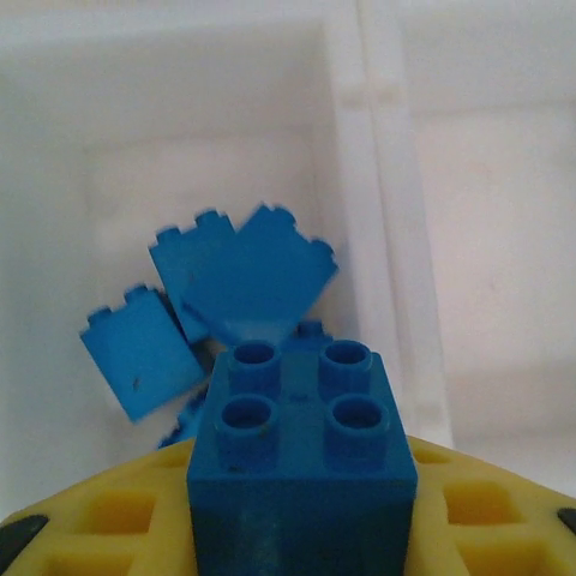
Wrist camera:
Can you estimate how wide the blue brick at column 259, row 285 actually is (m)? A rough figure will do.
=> 0.04 m.
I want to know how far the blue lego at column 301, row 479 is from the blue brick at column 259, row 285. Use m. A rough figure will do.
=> 0.09 m.
